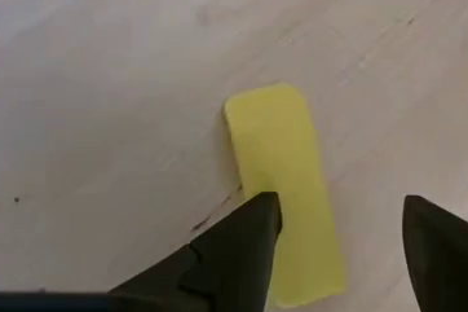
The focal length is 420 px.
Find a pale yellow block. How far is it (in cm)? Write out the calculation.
Position in the image: (265, 113)
Opposite edges: (261, 88), (313, 300)
Apparent size = sqrt((313 - 261)**2 + (300 - 88)**2) = 218 px
True size ~ 5.9 cm
Distance from the camera = focal length * true size / apparent size = 420 * 5.9 / 218 = 11.4 cm
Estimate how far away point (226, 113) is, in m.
0.101
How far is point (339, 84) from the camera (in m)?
0.116
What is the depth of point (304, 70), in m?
0.110
